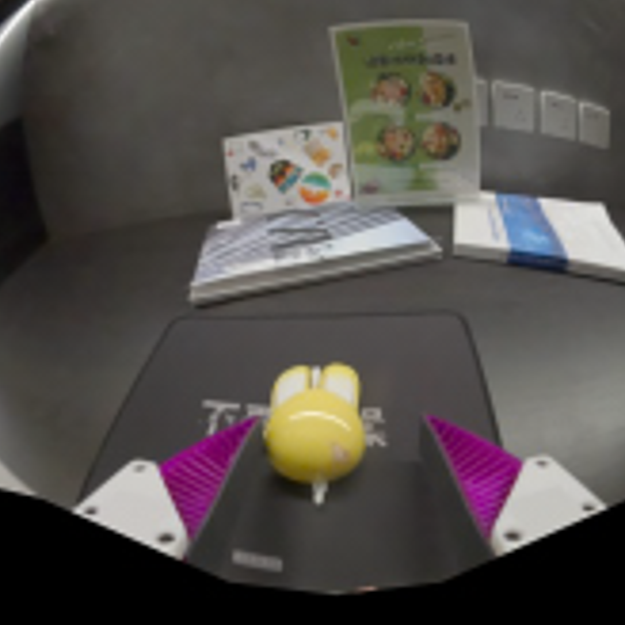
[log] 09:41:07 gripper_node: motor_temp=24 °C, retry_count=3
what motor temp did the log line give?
24 °c
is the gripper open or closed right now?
the gripper is open.
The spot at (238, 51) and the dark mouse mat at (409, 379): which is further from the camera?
The spot at (238, 51).
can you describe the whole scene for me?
a small, rounded yellow and white object sits on a dark mat on a dark grey surface, with purple ridged gripper fingers on either side. behind it are some stacked booklets or papers, a white sheet covered in colourful pictures, and a green poster showing bowls of food. there are also some white wall plates on the grey wall at the right.
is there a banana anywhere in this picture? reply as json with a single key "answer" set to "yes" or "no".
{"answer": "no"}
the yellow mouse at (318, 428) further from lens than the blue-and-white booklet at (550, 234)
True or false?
False.
